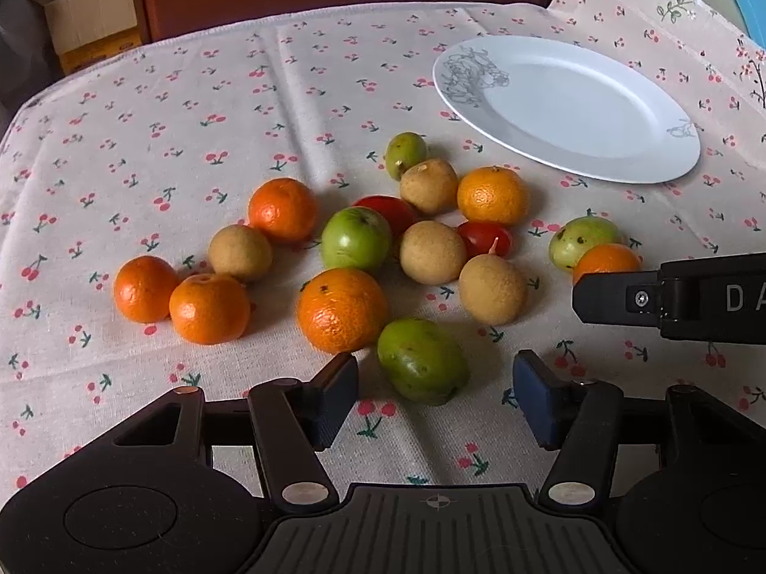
When the white plate seen at column 567, row 105 is the comparison point, does the green fruit seen at column 422, row 359 sit farther from the camera or closer to it?
closer
Does the green fruit seen at column 422, row 359 span more than 1.2 cm in width?
yes
Imagine the robot picked up the green fruit seen at column 422, row 359 and placed it at the cardboard box seen at column 89, row 13. Would it have moved the object closer to the camera or farther from the camera?
farther
Getting the white plate seen at column 567, row 105 to the cardboard box seen at column 89, row 13 means moving it which way on screen, right or left?
left
If the robot picked up the cardboard box seen at column 89, row 13, which way would it have to carry it in the image to reach the green fruit seen at column 422, row 359, down or up?
down
relative to the green fruit seen at column 422, row 359, is the cardboard box seen at column 89, row 13 left or right in the picture?
left
